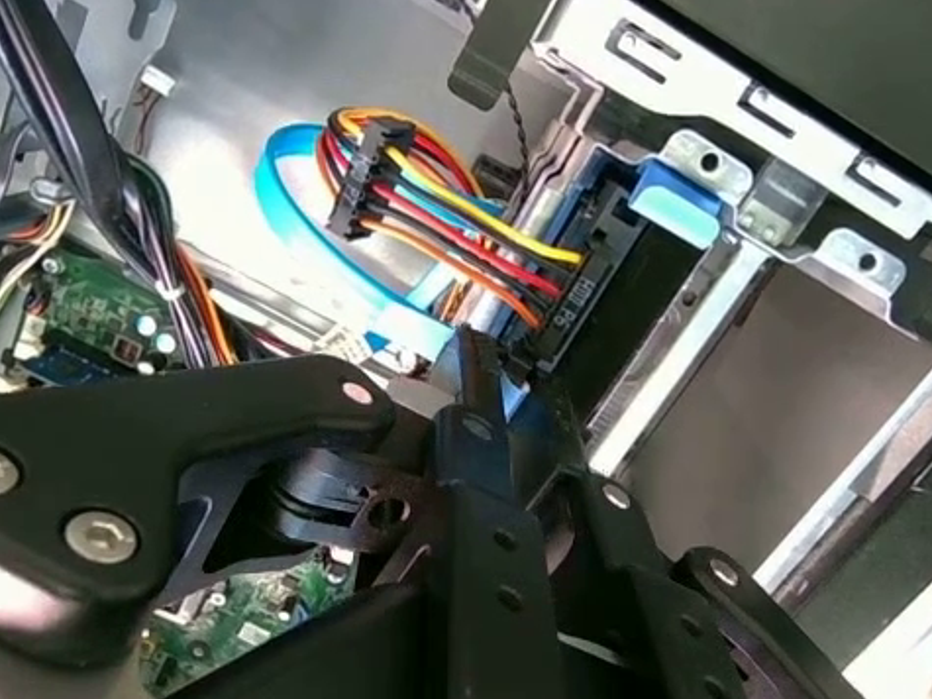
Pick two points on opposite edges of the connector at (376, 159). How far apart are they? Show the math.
Actual size ≈ 2.5 cm
Edges: (340, 234), (396, 119)
Apparent size = √((396 - 340)² + (234 - 119)²) = 128 px
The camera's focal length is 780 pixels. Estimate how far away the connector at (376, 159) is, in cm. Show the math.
Distance from the camera = focal length × actual size / apparent size = 780 × 2.5 / 128 = 15.2 cm
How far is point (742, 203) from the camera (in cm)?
14.8
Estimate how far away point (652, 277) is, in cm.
15.6
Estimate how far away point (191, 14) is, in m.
0.278
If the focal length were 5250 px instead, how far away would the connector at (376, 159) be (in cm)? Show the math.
Distance from the camera = focal length × actual size / apparent size = 5250 × 2.5 / 128 = 102.5 cm
